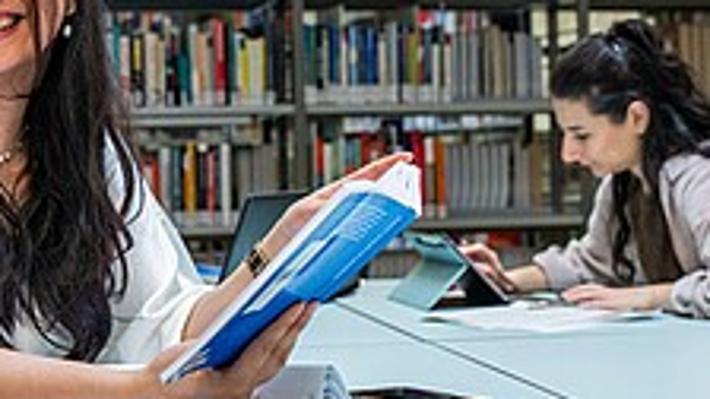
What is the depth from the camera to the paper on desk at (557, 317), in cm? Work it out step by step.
Opposite edges: (424, 317), (660, 317)
True span across the line of sight ≈ 37.7 cm
Apparent span = 660 − 424 = 236 px
Focal length ≈ 1560 px
Distance from the camera = focal length × true span / apparent span = 1560 × 37.7 / 236 = 249.2 cm
